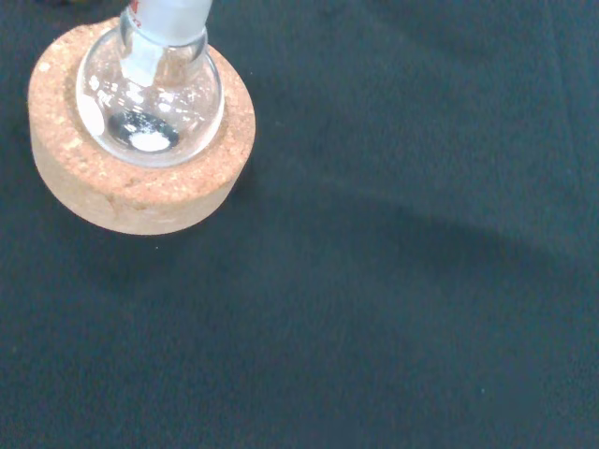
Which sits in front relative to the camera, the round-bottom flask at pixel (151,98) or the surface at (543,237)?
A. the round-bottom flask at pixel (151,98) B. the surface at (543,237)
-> A. the round-bottom flask at pixel (151,98)
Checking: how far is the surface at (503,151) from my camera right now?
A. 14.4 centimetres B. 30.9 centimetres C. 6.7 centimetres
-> B. 30.9 centimetres
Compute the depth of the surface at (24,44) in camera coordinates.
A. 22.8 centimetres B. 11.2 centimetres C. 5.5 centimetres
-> A. 22.8 centimetres
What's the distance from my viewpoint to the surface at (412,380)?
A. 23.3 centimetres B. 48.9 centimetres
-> A. 23.3 centimetres
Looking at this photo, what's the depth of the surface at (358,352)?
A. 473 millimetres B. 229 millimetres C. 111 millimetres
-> B. 229 millimetres
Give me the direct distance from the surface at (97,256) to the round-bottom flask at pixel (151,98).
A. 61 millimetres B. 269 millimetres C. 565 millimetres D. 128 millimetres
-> A. 61 millimetres
